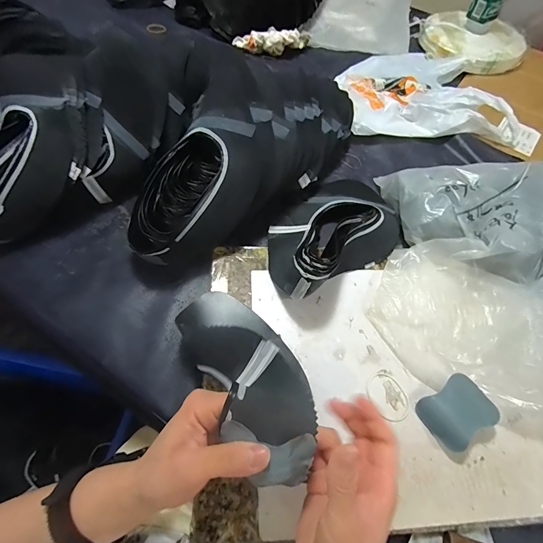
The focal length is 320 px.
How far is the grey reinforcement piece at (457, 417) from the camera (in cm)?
36.2
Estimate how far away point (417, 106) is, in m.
0.634
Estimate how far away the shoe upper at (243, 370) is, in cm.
32.1
